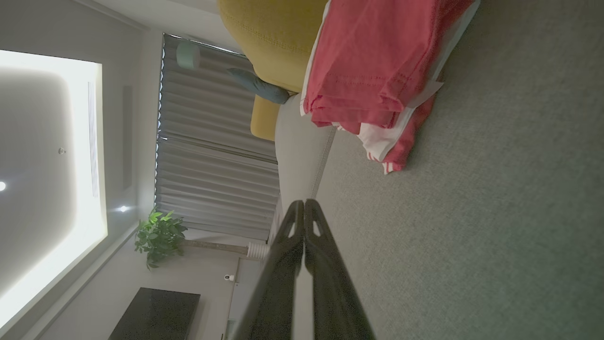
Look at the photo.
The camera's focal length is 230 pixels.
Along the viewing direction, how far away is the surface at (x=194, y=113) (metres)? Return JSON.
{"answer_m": 3.558}
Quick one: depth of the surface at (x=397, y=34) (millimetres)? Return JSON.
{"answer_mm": 157}
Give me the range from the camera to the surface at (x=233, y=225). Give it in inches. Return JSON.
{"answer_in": 169.1}
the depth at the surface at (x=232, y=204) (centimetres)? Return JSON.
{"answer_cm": 414.9}
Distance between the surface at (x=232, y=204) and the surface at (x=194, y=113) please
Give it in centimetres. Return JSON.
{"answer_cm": 161.9}
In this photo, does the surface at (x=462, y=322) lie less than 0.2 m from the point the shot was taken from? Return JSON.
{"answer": true}
